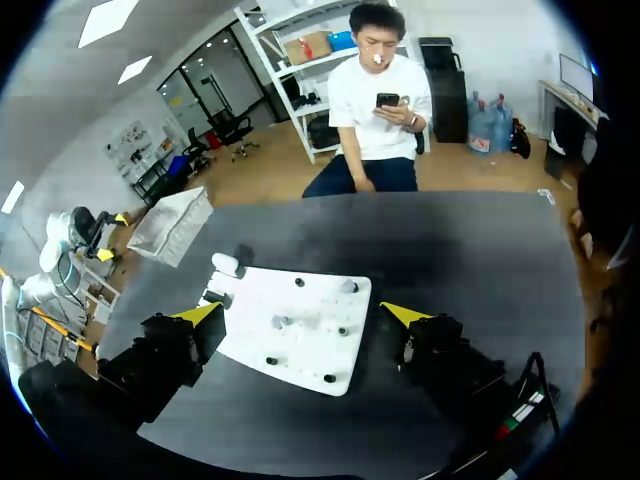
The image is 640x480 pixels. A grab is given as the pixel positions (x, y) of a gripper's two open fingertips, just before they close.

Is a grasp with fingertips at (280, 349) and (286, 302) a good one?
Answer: Yes

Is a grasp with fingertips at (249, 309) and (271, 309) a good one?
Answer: No

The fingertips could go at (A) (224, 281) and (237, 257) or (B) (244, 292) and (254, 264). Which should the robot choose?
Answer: A

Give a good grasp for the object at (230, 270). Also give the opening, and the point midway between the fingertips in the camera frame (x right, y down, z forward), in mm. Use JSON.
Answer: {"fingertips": [[217, 281], [246, 256]], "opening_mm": 75, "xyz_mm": [-141, 66, 369]}

